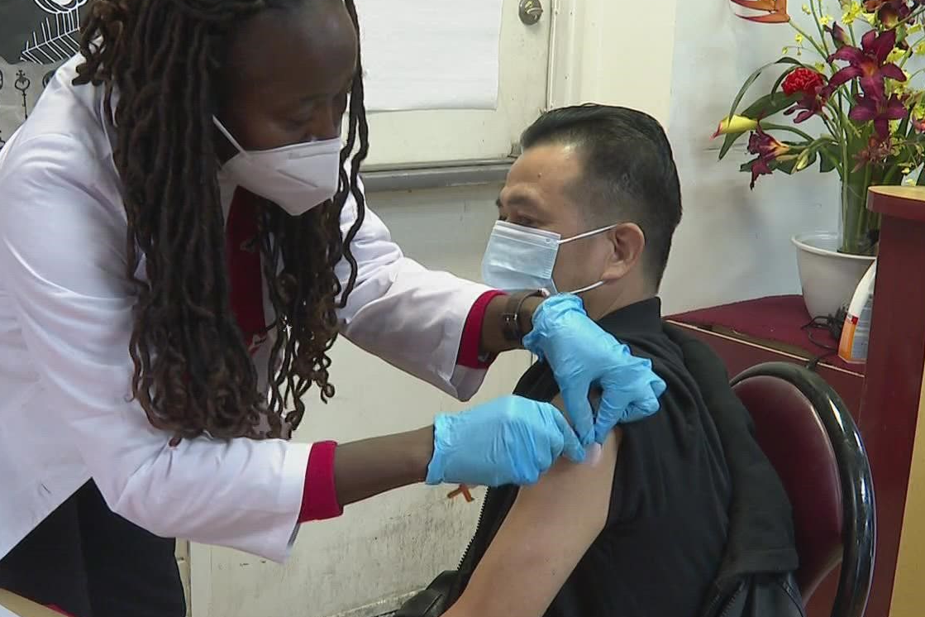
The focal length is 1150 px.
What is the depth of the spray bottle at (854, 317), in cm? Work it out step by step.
Edge pixels: (873, 259), (862, 363)
True size ≈ 19.4 cm
Apparent size = √((873 − 862)² + (363 − 259)²) = 105 px
Depth = focal length × true size ÷ apparent size = 1150 × 19.4 ÷ 105 = 212.5 cm
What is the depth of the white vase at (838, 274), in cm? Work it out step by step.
Edge pixels: (829, 231), (829, 317)
True size ≈ 18.2 cm
Apparent size = 317 − 231 = 86 px
Depth = focal length × true size ÷ apparent size = 1150 × 18.2 ÷ 86 = 243.4 cm
